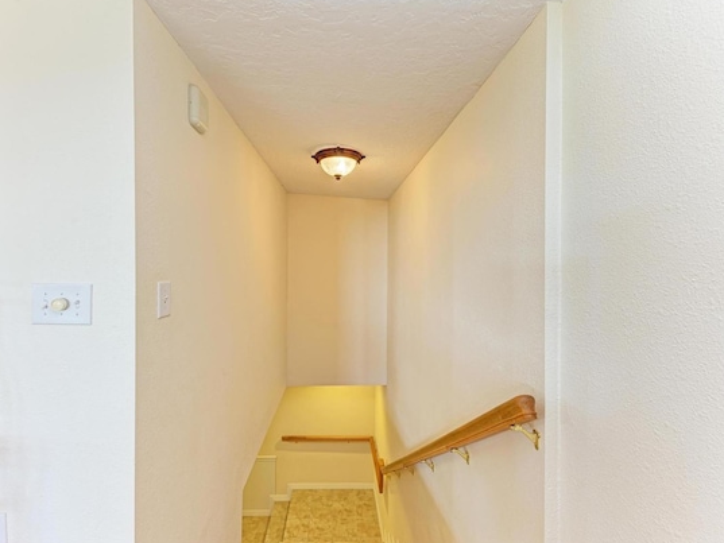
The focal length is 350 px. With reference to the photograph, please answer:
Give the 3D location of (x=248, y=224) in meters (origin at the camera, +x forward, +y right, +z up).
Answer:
(2.01, -0.66, 0.27)

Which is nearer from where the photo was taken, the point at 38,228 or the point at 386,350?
the point at 38,228

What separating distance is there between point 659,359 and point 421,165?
5.94 feet

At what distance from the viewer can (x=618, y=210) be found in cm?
78

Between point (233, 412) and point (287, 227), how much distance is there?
206cm

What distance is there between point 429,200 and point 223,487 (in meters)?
1.81

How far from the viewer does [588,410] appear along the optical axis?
873 millimetres

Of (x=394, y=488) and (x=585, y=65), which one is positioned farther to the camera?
(x=394, y=488)

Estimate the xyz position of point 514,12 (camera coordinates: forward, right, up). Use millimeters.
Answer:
(982, 411, 706)

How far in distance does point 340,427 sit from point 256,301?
3153mm

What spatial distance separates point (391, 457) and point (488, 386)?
8.01ft

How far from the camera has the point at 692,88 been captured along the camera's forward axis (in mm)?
630

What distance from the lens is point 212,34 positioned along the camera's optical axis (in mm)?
1046

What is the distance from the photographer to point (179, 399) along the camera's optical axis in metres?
1.14

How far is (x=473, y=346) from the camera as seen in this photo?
147 centimetres

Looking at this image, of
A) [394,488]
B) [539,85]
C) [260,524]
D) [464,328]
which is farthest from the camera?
[260,524]

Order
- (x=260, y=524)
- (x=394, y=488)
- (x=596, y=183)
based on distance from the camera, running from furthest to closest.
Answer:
1. (x=260, y=524)
2. (x=394, y=488)
3. (x=596, y=183)

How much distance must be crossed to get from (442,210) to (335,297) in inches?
76.0

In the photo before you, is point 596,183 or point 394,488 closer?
point 596,183

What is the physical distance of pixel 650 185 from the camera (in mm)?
710

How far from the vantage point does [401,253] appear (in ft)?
9.71

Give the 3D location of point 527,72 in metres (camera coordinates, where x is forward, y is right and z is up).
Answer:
(1.06, 0.48, 0.58)

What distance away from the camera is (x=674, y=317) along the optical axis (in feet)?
2.19
